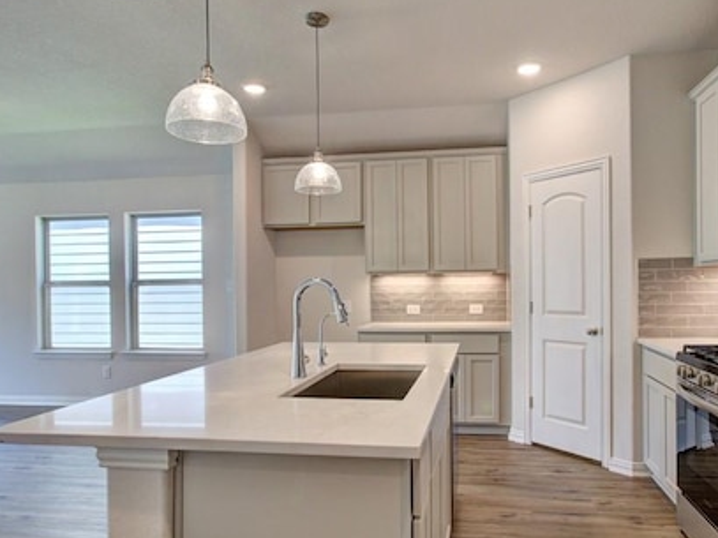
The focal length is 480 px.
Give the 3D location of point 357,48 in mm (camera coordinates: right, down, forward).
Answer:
(8, -1386, 3120)

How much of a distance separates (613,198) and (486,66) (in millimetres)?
1250

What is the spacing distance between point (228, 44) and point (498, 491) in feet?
10.6

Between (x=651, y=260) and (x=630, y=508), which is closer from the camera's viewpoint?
(x=630, y=508)

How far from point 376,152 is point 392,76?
1080 millimetres

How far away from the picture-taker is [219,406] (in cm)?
152

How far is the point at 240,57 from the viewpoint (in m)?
3.30

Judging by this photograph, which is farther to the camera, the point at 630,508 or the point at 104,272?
the point at 104,272

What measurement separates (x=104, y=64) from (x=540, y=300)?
11.4 feet

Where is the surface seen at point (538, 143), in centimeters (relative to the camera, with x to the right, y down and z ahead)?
(140, -96, 363)

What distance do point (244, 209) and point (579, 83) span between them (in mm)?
2920

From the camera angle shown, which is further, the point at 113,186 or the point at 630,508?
the point at 113,186

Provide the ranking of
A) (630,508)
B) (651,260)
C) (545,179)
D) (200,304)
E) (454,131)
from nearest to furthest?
(630,508) < (651,260) < (545,179) < (454,131) < (200,304)

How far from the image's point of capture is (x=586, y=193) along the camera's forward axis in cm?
325

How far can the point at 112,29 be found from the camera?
9.88ft

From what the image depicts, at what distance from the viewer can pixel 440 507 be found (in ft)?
5.86

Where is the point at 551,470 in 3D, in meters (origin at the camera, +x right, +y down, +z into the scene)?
(1.32, 1.38, 3.10)

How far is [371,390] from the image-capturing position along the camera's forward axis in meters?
2.34

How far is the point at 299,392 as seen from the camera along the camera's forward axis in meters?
1.86

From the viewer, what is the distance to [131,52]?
3297 millimetres

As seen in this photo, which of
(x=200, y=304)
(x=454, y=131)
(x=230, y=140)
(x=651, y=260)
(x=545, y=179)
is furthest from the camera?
(x=200, y=304)

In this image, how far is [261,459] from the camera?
1297 mm

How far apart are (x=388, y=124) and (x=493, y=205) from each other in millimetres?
1179
